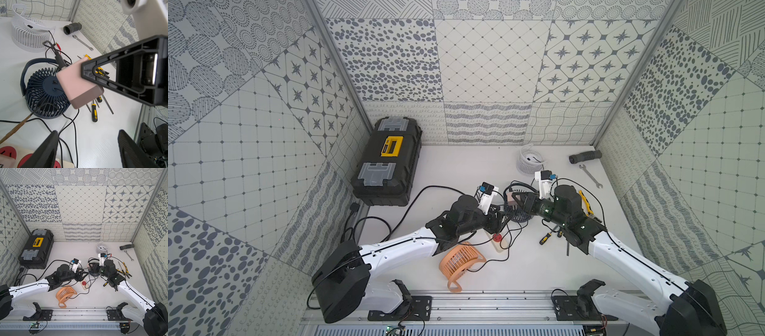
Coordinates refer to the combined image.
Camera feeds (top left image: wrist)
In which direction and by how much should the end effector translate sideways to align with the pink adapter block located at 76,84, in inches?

0.5 inches to the left

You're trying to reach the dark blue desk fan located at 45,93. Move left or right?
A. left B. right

A. left

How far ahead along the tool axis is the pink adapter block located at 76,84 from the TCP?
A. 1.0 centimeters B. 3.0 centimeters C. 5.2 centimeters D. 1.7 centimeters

B. 3.0 centimeters

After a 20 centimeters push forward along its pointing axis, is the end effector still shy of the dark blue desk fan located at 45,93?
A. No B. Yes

A. No

